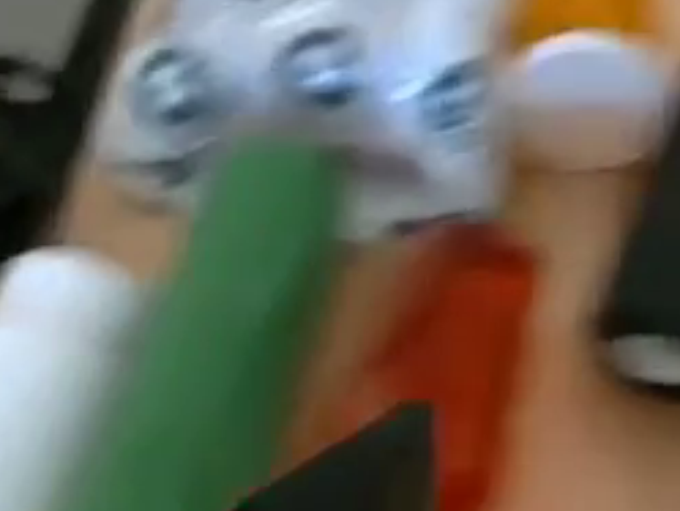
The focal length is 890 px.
(1) Calculate the distance from point (244, 258) to point (441, 124). [inches] Roughly is fine. Tell me briefly.
Solution: Just about 2 inches.
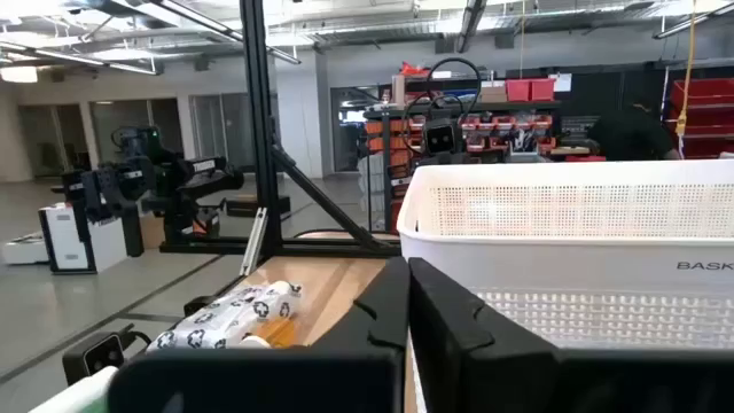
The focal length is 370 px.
(2) Calculate the distance from point (231, 142) to point (225, 132). [inches] Roughly is fine. Tell me briefly.
Solution: Just about 5 inches.
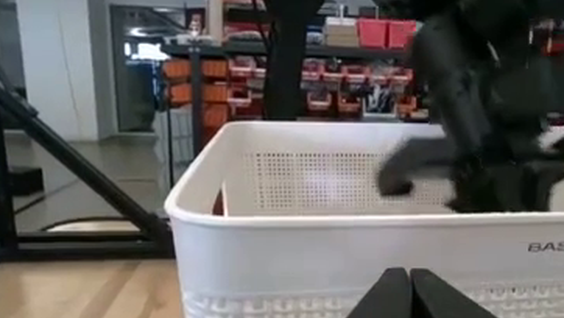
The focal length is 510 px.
(3) Calculate the distance from point (218, 16) to point (81, 310). [inches] Roughly is fine. Tell me briefly.
Solution: Just about 90 inches.
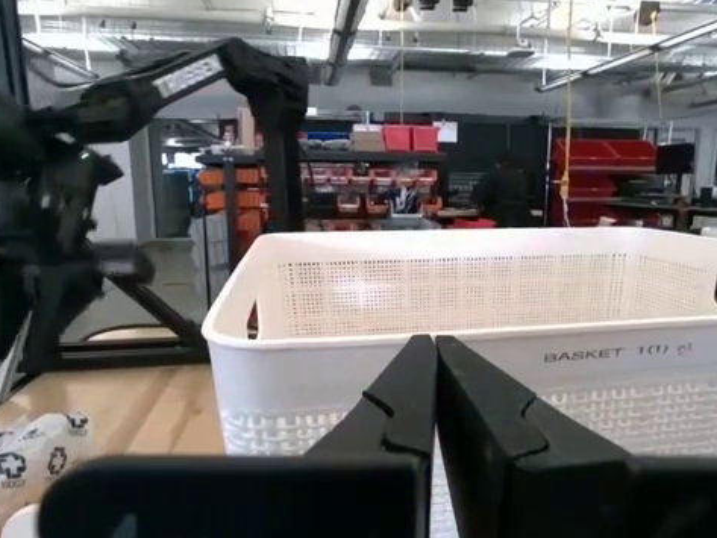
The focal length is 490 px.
(4) Calculate the distance from point (666, 94) to point (361, 302). [inches] Roughly is fine. Tell me briefly.
Solution: Just about 211 inches.
